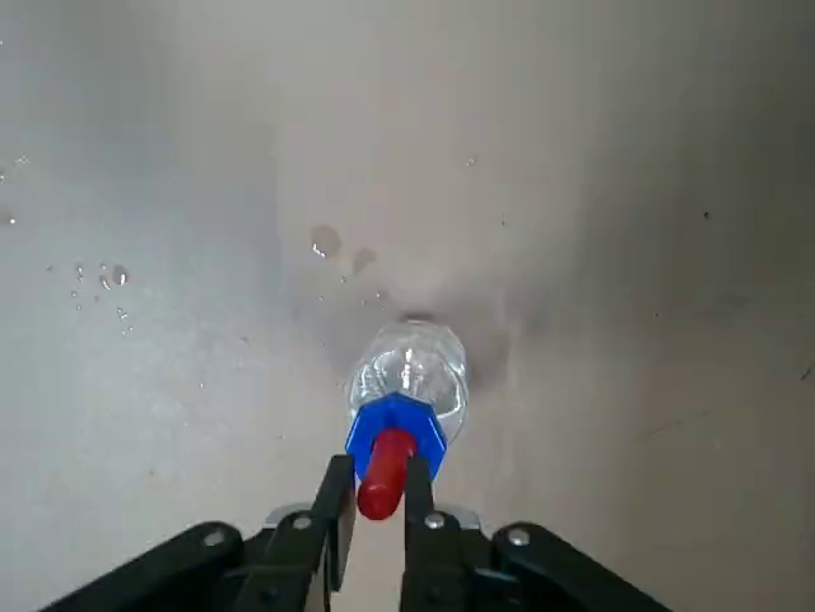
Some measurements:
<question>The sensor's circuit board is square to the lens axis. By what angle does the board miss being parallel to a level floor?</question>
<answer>11 deg</answer>
